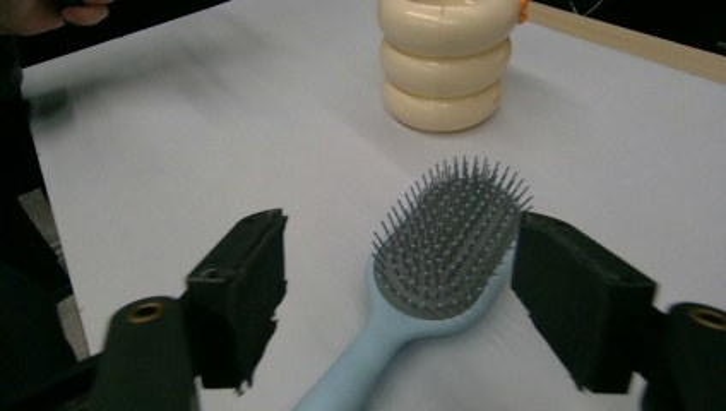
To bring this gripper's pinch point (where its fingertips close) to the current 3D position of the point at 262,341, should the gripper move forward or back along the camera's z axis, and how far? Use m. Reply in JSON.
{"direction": "back", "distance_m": 0.032}

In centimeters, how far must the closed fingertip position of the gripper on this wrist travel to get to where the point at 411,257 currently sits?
9.8

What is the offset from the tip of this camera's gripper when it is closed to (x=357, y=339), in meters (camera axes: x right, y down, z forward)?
(-0.012, 0.062, 0.076)

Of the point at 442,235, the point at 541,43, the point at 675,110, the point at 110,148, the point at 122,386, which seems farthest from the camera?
the point at 541,43

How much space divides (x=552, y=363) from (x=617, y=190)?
13.6 centimetres

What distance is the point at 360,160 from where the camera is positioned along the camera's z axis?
11.72 inches

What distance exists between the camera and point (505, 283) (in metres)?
0.217

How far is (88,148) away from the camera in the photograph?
0.346 m

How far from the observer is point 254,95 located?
378mm

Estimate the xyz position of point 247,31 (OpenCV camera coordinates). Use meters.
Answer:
(-0.150, -0.227, 0.484)

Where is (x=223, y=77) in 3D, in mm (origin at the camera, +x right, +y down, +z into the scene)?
(-153, -141, 409)

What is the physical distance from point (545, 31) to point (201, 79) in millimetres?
383

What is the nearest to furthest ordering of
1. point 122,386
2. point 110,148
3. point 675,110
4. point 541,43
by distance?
point 122,386, point 675,110, point 110,148, point 541,43

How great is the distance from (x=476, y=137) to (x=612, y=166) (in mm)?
98

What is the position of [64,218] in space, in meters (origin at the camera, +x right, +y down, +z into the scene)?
(-0.232, 0.010, 0.288)

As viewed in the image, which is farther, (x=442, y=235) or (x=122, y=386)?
(x=442, y=235)

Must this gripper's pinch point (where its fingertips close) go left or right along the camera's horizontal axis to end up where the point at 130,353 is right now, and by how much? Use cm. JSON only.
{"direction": "left", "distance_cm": 4.3}

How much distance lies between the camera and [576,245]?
7.7 cm

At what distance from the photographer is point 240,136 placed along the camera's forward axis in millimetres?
335

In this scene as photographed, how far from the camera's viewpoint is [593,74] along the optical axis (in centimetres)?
34.6

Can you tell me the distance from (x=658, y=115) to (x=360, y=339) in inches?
11.83

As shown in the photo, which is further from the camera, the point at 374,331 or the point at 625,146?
the point at 625,146

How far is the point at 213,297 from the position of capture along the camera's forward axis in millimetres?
66

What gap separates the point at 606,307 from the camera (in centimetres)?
6.6

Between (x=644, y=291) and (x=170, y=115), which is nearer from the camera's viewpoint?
(x=644, y=291)

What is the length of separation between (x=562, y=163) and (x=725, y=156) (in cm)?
11.0

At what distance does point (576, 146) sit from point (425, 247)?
0.164 metres
